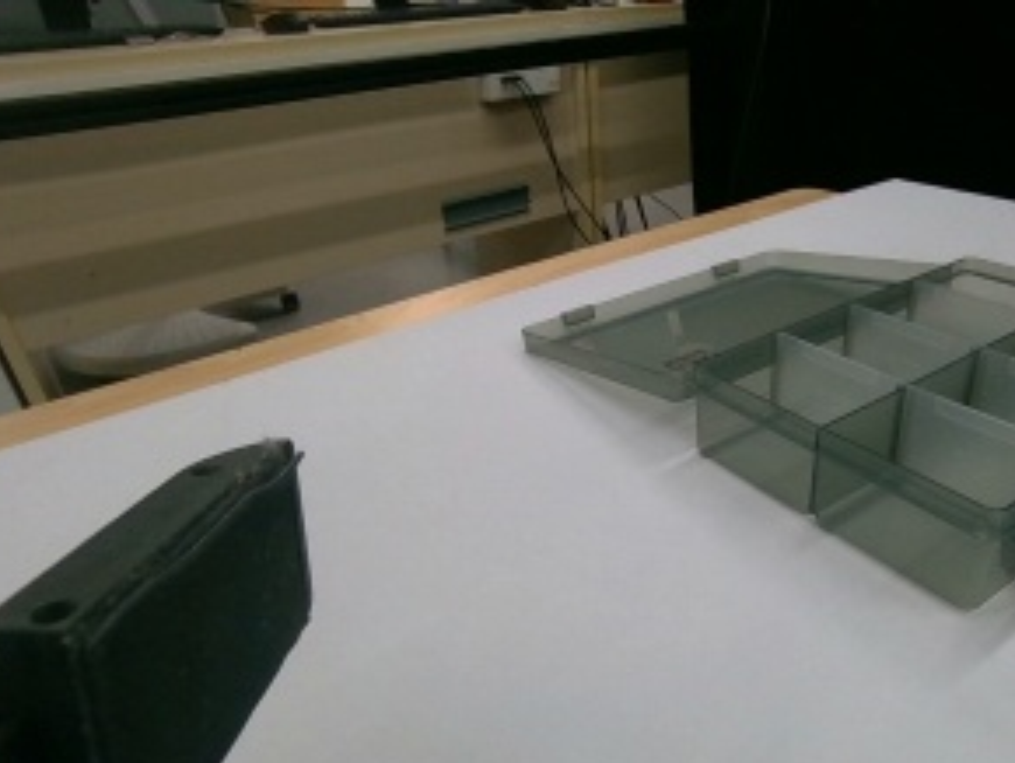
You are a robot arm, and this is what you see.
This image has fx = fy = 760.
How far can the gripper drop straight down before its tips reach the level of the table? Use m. 0.112 meters.
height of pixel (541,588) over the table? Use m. 0.000 meters.
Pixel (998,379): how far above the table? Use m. 0.033 meters.
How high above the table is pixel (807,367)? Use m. 0.034 meters.
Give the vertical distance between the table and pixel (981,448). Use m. 0.031 meters.
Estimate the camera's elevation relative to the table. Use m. 0.176 meters.
